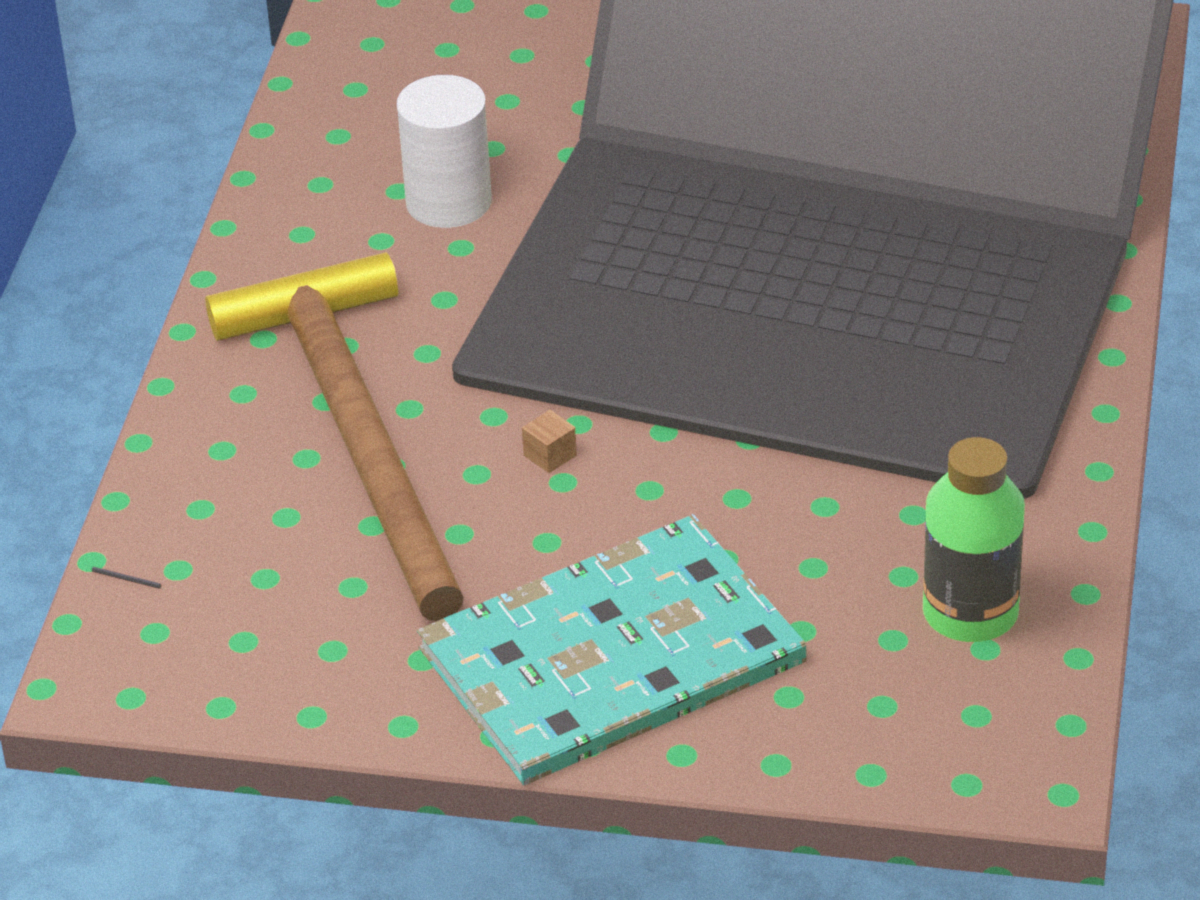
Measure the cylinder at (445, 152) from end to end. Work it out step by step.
Physical size ~ 9.1 cm
Edge pixels: (438, 75), (452, 226)
Size in pixels = sqrt((452 - 438)**2 + (226 - 75)**2) = 152 px
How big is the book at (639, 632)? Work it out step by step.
Physical size ~ 17.2 cm
Edge pixels: (466, 709), (753, 583)
Size in pixels = sqrt((753 - 466)**2 + (709 - 583)**2) = 313 px
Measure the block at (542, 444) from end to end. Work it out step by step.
Physical size ~ 3.2 cm
Edge pixels: (525, 456), (573, 426)
Size in pixels = sqrt((573 - 525)**2 + (456 - 426)**2) = 57 px
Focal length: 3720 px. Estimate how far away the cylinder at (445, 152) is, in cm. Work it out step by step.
Depth = focal length * physical size / size in pixels = 3720 * 9.1 / 152 = 222.7 cm
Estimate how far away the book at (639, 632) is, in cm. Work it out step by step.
Depth = focal length * physical size / size in pixels = 3720 * 17.2 / 313 = 204.4 cm
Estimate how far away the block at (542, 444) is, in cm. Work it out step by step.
Depth = focal length * physical size / size in pixels = 3720 * 3.2 / 57 = 208.8 cm
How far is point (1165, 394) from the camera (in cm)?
313.9
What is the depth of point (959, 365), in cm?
212.1
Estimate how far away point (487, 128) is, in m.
2.322
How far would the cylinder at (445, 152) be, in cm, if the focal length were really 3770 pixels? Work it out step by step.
Depth = focal length * physical size / size in pixels = 3770 * 9.1 / 152 = 225.7 cm
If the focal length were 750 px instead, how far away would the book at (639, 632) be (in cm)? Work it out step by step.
Depth = focal length * physical size / size in pixels = 750 * 17.2 / 313 = 41.2 cm
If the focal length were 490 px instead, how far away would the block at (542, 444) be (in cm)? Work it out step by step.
Depth = focal length * physical size / size in pixels = 490 * 3.2 / 57 = 27.5 cm
